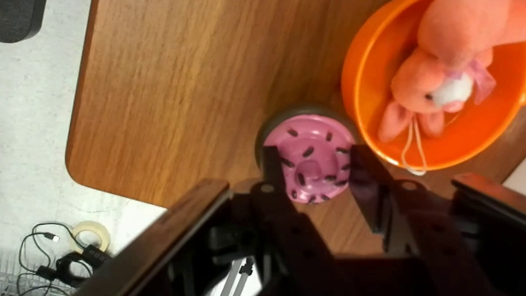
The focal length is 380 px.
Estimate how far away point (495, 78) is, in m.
0.18
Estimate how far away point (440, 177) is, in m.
0.23
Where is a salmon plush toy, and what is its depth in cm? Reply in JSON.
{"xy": [478, 17], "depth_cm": 14.8}
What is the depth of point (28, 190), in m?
1.06
